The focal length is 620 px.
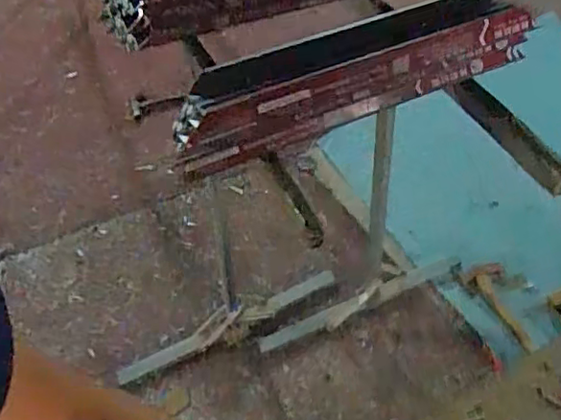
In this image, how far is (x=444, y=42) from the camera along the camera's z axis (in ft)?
2.735

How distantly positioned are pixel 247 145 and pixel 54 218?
134.7cm

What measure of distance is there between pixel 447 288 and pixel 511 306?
0.193 meters

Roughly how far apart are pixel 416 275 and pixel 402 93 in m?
0.969

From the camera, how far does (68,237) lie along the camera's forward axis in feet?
6.492

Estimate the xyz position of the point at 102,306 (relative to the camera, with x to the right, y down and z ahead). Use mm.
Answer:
(-468, 253, 1743)

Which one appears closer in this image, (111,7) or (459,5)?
(459,5)

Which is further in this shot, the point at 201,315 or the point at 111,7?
the point at 201,315

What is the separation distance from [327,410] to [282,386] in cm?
13.7

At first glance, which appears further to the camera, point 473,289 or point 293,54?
point 473,289

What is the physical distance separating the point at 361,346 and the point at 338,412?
0.239 m

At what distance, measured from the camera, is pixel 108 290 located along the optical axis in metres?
1.802

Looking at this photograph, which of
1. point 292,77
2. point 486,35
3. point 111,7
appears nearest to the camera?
point 292,77

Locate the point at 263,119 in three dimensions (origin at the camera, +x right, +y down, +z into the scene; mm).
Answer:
(-21, -114, 784)

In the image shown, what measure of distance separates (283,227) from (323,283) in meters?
0.208

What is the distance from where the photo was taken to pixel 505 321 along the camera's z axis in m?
1.648

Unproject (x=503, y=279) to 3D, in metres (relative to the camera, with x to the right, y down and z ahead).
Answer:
(0.640, 0.200, 1.750)

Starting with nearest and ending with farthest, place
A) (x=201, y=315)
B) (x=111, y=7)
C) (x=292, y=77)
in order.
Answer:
(x=292, y=77) < (x=111, y=7) < (x=201, y=315)

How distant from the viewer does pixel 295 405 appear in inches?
61.22

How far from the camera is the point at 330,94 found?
0.804m

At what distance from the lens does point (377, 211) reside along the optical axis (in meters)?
1.743

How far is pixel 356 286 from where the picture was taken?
5.687 ft

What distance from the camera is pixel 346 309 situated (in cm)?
171.0
